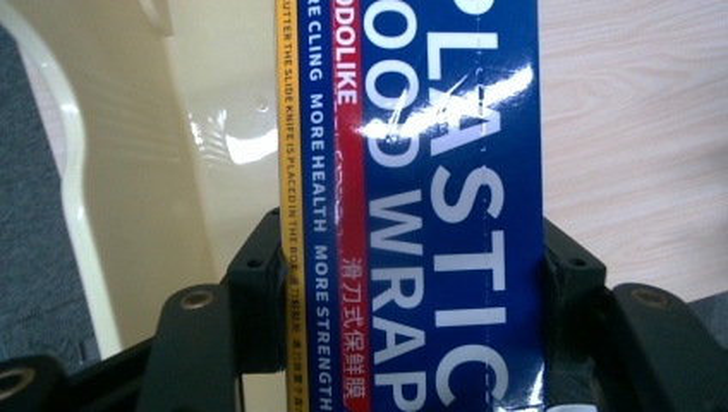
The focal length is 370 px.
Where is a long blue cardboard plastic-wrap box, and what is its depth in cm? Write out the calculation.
Location: (411, 121)
Opposite edges: (282, 206), (541, 203)
Size in pixels = √((541 - 282)² + (206 - 203)²) = 259 px
True size ≈ 5.6 cm
Distance from the camera = focal length × true size / size in pixels = 370 × 5.6 / 259 = 8.0 cm
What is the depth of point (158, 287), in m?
0.221
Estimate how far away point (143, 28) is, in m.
0.286
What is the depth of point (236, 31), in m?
0.315
